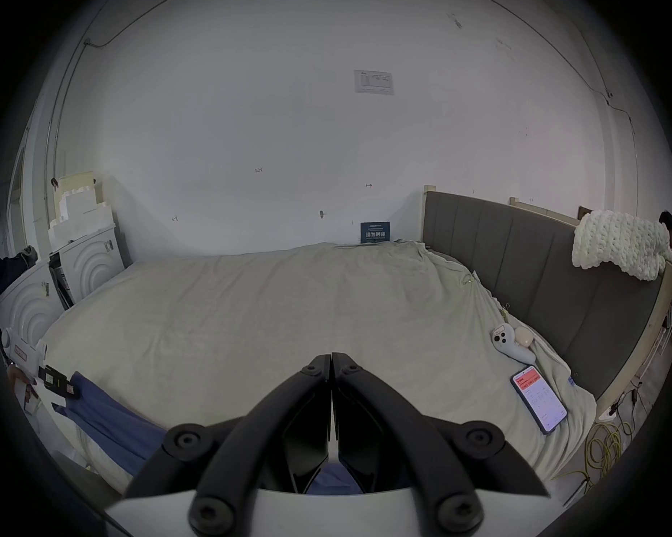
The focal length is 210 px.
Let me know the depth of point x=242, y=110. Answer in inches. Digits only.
33.7

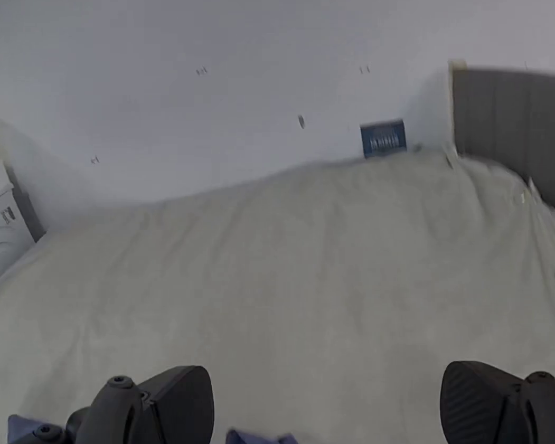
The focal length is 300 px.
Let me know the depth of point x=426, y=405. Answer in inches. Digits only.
10.9

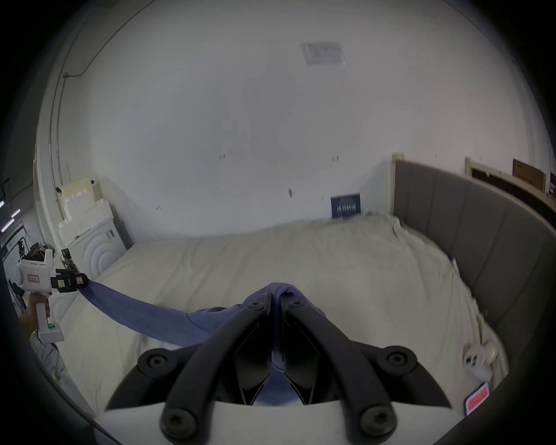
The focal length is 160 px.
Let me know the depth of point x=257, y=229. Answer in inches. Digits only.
40.3

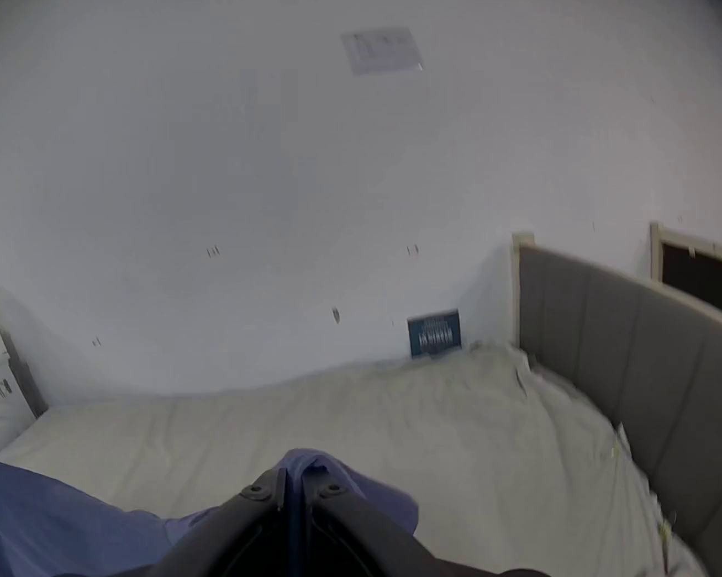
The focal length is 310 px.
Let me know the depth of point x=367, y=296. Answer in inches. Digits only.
39.3

